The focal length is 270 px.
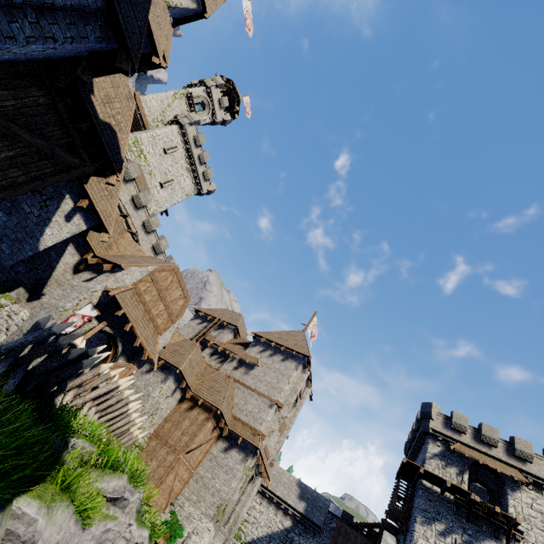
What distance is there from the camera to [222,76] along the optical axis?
47.9 metres

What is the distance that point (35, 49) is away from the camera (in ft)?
20.5

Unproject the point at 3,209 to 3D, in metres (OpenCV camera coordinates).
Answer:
(-10.05, -2.34, 10.20)

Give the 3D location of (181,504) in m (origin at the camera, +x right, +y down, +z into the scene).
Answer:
(-6.10, 15.66, 18.33)

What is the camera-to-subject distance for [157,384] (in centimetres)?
1945

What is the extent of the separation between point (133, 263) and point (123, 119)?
311 inches

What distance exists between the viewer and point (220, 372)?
26.4 metres

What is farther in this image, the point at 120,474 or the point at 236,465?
the point at 236,465

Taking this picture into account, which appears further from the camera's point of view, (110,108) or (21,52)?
(110,108)

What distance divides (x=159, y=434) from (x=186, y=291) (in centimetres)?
1047

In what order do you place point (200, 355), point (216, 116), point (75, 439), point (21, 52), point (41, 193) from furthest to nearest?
point (216, 116) > point (200, 355) > point (41, 193) > point (75, 439) > point (21, 52)

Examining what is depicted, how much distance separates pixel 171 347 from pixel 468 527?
93.9 feet

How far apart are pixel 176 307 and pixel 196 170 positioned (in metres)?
29.8

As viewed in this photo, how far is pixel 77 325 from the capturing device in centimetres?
1325

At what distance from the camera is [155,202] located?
3766 centimetres

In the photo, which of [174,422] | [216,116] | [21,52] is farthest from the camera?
[216,116]

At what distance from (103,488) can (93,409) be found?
2.67 metres

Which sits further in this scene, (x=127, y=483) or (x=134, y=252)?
(x=134, y=252)

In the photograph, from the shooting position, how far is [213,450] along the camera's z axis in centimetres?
2108

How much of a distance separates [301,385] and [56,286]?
2075 cm

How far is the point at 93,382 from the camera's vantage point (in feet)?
29.2

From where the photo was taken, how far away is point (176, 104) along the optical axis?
130 feet

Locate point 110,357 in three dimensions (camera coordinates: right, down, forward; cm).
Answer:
(-927, 492, 1566)
